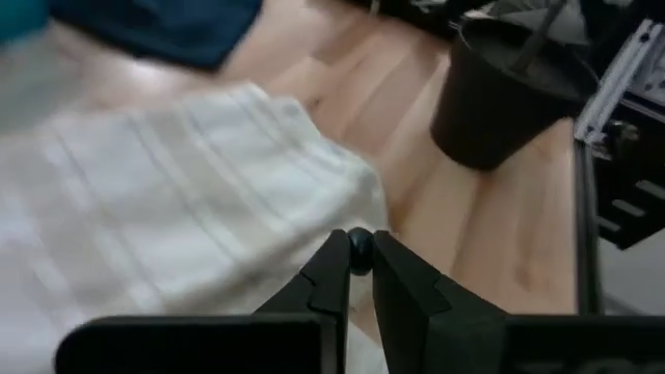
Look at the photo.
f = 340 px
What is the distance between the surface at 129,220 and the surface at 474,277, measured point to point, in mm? Around 231 mm, point to point.
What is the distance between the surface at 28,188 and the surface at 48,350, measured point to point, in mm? Around 92 mm, point to point.
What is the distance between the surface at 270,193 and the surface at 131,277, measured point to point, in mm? Around 91 mm, point to point.
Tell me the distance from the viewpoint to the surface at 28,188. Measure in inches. 7.3 in, roughly.
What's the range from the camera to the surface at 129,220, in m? Around 0.194 m.
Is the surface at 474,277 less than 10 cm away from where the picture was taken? Nope.
